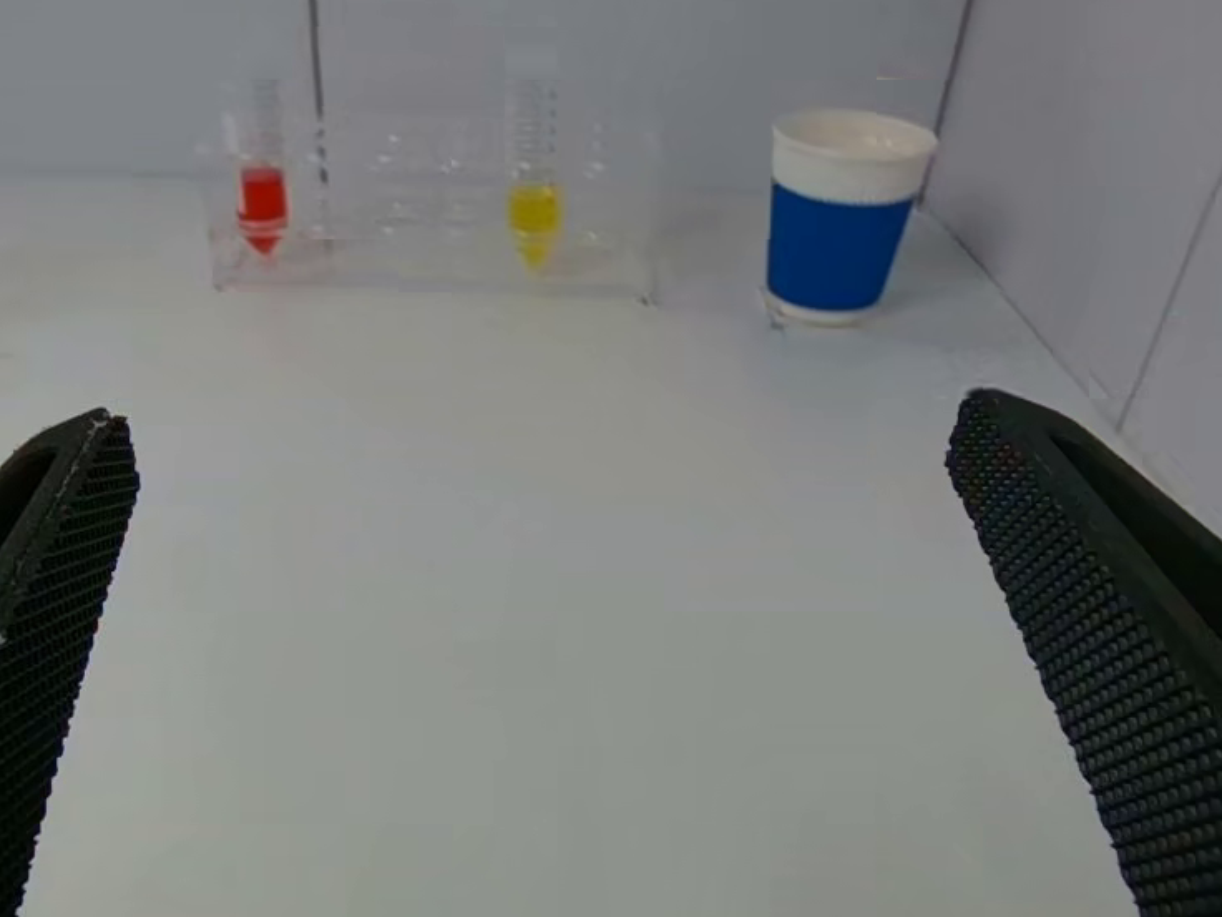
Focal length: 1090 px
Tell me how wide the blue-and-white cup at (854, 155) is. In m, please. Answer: 0.063
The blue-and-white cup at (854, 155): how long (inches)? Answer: 4.4
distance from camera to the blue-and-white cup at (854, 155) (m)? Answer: 0.500
